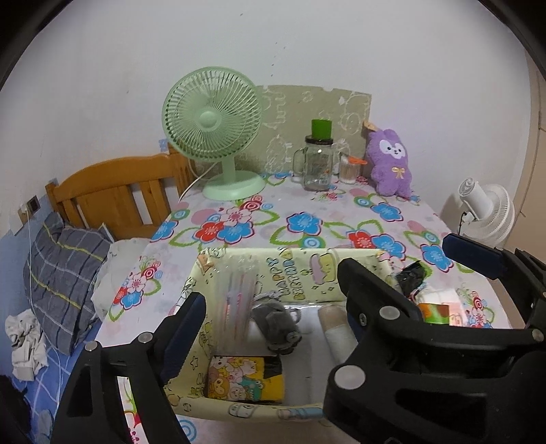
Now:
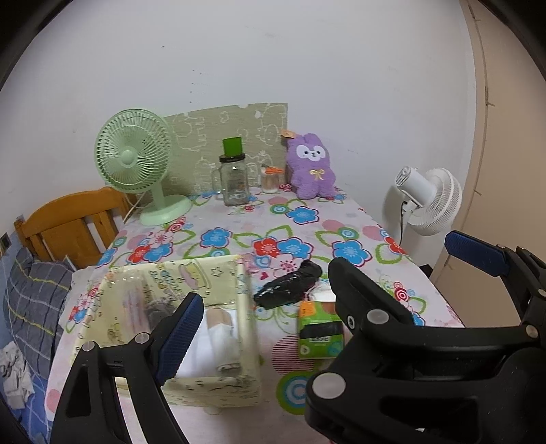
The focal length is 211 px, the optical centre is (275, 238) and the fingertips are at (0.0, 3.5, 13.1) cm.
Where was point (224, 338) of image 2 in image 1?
[350, 341]
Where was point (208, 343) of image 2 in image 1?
[326, 346]
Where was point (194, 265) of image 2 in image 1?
[330, 256]
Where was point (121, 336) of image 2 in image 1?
[211, 338]
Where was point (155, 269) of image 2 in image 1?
[277, 256]
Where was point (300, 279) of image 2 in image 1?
[413, 279]
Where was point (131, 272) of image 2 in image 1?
[240, 257]
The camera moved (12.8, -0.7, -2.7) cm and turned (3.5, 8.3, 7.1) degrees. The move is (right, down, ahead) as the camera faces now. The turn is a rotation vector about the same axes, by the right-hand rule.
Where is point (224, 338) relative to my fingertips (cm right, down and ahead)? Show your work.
Match in image 1: (350, 341)
Lens distortion: too large to triangulate
Estimated depth ~ 22.9 cm
Right of the camera ~ -6.1 cm
Down from the camera ~ 12.1 cm
From the fingertips = (right, down, depth) - fingertips = (-6.1, 12.1, 22.9) - (0.0, 3.5, 13.1) = (-6.1, 8.6, 9.8) cm
Between the fingers? no
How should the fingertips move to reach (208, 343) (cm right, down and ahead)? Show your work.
Match in image 1: (326, 346)
Lens distortion: too large to triangulate
Estimated depth ~ 24.2 cm
Right of the camera ~ -8.7 cm
Down from the camera ~ 13.8 cm
From the fingertips = (right, down, depth) - fingertips = (-8.7, 13.8, 24.2) - (0.0, 3.5, 13.1) = (-8.7, 10.3, 11.1) cm
Between the fingers? no
